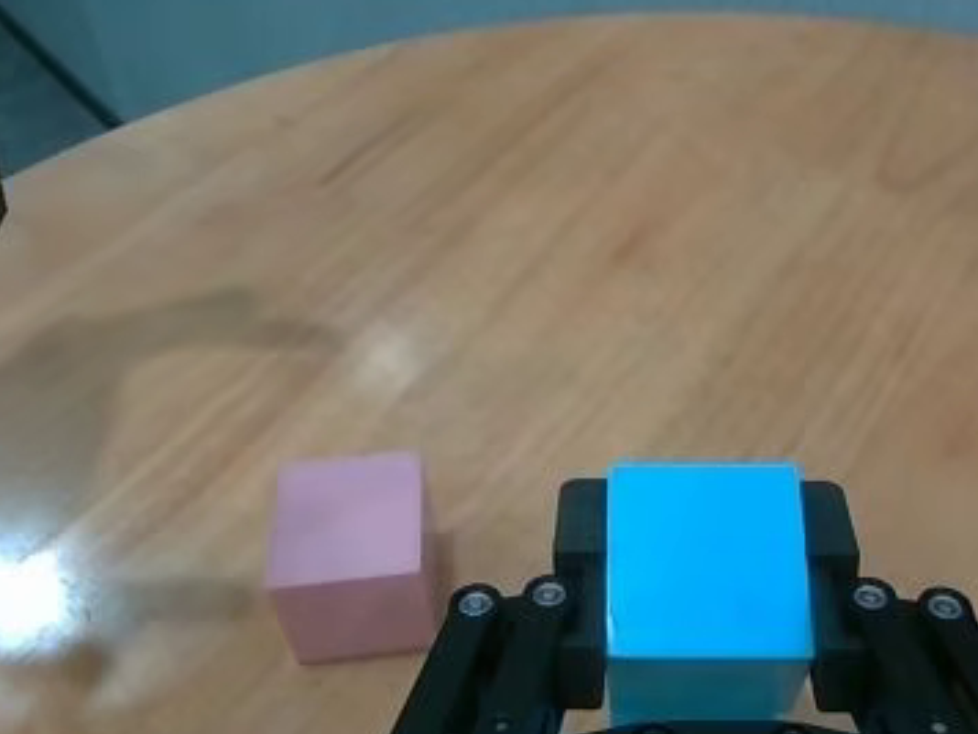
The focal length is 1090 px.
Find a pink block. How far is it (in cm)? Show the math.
Position in the image: (350, 581)
Edges: (337, 459), (363, 655)
Apparent size = √((363 − 337)² + (655 − 459)²) = 198 px
True size ≈ 4.0 cm
Depth = focal length × true size ÷ apparent size = 1090 × 4.0 ÷ 198 = 22.0 cm
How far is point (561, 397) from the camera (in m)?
0.280
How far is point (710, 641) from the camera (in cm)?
13.8
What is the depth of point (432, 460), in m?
0.264
